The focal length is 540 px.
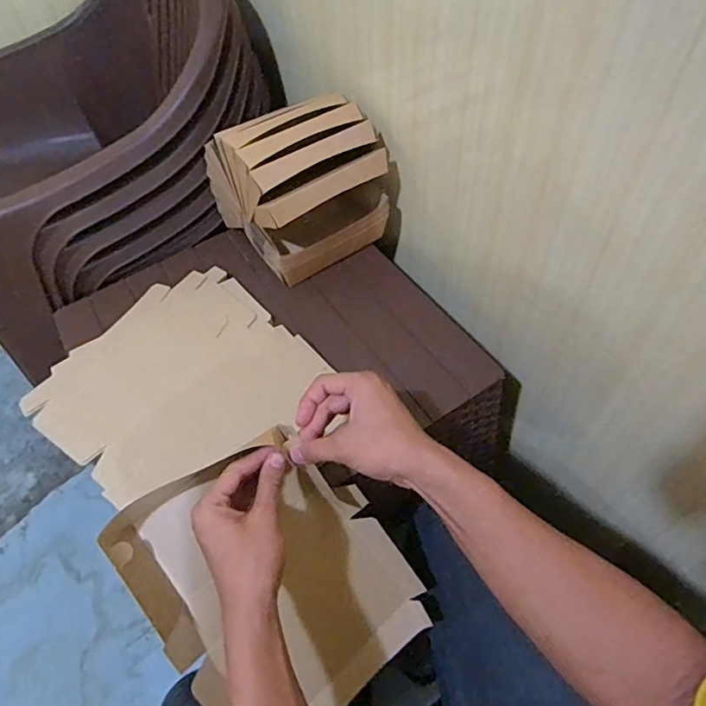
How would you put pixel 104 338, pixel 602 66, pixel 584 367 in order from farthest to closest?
pixel 104 338 → pixel 584 367 → pixel 602 66

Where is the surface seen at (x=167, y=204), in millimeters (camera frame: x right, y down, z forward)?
(-284, -227, 781)

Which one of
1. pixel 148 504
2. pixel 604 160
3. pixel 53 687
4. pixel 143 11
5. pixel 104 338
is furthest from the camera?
pixel 53 687

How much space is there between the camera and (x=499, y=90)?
1.689ft

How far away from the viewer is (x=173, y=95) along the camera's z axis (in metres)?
0.699

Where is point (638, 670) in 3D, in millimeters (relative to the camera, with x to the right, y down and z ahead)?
(194, 215, 402)

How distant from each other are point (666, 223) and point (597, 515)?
47.2 centimetres

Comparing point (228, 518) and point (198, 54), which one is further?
point (198, 54)

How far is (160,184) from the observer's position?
29.91 inches

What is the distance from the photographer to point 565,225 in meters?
0.537

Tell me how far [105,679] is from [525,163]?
1145 mm

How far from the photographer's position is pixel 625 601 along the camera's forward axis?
0.421 meters

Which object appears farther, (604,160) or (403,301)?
(403,301)

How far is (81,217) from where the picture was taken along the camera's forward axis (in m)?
0.730

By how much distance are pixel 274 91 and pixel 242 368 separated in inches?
21.00

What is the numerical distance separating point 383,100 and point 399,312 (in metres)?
0.279

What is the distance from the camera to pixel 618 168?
1.476 ft

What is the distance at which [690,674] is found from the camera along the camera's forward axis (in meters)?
0.394

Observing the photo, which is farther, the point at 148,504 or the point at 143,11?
the point at 143,11

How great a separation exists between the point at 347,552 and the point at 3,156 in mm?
1021

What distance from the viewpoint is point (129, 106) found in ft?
3.417

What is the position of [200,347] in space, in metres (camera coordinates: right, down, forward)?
(-0.199, -0.010, 0.685)

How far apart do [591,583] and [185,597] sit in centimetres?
35.9
